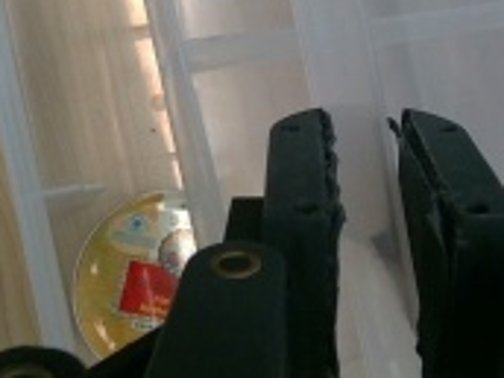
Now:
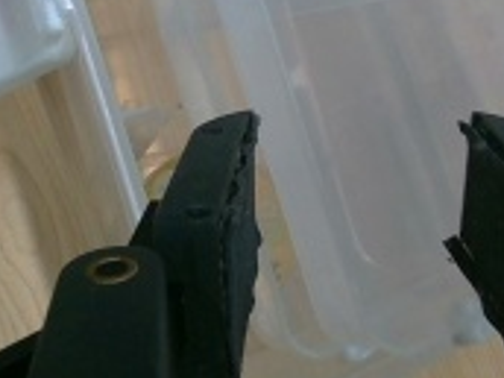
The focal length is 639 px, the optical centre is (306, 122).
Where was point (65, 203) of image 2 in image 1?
[14, 236]
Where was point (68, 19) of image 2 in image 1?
out of view
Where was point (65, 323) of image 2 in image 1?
on the gripper
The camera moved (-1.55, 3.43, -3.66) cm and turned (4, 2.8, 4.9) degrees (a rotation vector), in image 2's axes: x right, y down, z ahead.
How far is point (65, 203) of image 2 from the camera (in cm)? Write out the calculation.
Match in image 1: (14, 236)
Lens distortion: small
Without the rotation = (14, 236) rotated by (-4, -2.8, -4.9) degrees = (-17, 313)
Shift in y = 313 − 203 = 110 px
Pixels from centre = 313 − 122 = 191 px
Depth = (focal length × move down − pixels from centre × move ahead) / shift = (639 × 3.43 − 191 × (-3.66)) / 110 = (2191.77 − (-699.06)) / 110 = 2890.83 / 110 = 26.3 cm
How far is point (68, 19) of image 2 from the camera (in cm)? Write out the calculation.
Match in image 1: out of view, so can't triangulate
Depth by eye ≈ 18.5 cm
